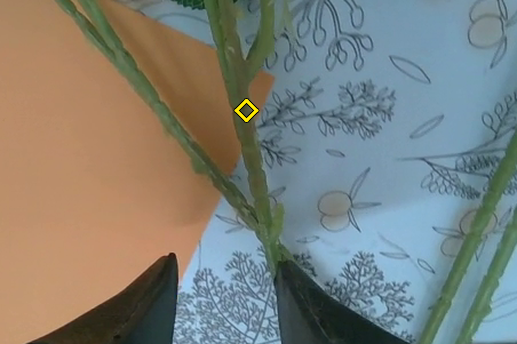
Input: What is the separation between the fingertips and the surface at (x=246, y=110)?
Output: approximately 2.0 in
